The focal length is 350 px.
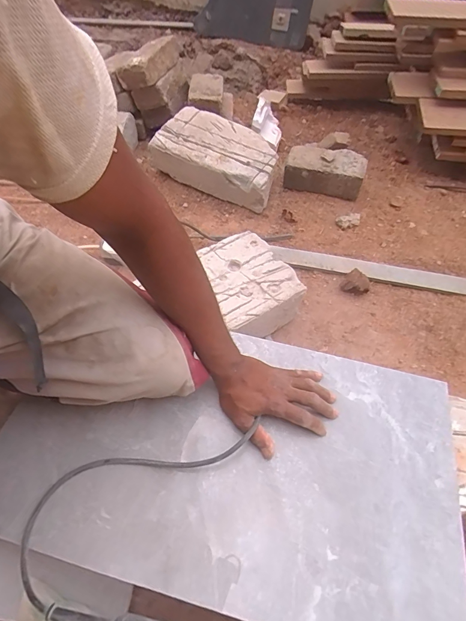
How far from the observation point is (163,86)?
102.1 cm

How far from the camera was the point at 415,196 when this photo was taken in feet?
3.314

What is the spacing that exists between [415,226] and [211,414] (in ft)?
2.540

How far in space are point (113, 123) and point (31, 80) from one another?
6.6cm

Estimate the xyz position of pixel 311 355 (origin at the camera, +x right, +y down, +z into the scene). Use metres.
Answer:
(0.125, 0.071, 0.563)

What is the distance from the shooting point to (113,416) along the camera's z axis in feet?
1.606

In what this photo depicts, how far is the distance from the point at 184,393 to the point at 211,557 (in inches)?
7.33

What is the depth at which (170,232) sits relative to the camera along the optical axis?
1.118 feet

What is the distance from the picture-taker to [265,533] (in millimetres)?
418

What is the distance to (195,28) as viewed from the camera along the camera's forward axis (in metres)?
1.939

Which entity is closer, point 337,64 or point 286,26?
point 337,64

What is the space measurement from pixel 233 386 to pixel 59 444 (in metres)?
0.244

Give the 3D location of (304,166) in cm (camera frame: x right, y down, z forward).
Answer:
(19.1, -38.6, 95.1)

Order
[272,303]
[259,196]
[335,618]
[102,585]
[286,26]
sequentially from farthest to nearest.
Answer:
[286,26] → [259,196] → [272,303] → [102,585] → [335,618]

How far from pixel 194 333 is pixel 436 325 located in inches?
22.95

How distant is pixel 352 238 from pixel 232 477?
681 mm

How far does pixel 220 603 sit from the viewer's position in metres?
0.377

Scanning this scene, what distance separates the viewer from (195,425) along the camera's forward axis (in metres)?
0.489

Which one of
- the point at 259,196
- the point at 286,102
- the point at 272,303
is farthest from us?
the point at 286,102

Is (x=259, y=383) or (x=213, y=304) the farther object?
(x=259, y=383)

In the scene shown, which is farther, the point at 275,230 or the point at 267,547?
the point at 275,230

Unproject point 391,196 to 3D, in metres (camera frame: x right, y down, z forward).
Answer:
(0.449, -0.323, 1.005)

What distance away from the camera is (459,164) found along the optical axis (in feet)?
3.387
